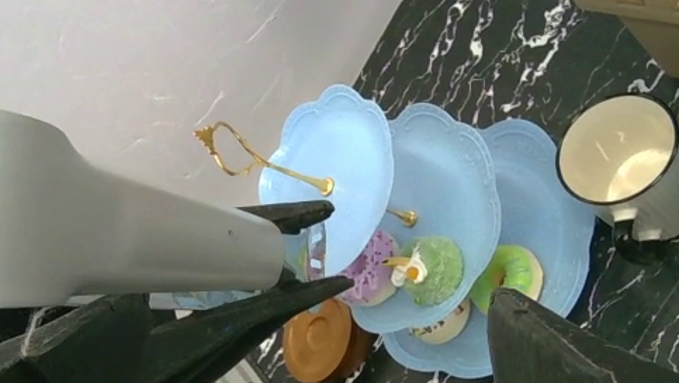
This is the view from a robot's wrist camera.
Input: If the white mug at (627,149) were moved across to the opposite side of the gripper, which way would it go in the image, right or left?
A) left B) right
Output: A
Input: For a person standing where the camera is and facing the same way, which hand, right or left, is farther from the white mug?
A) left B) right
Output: A
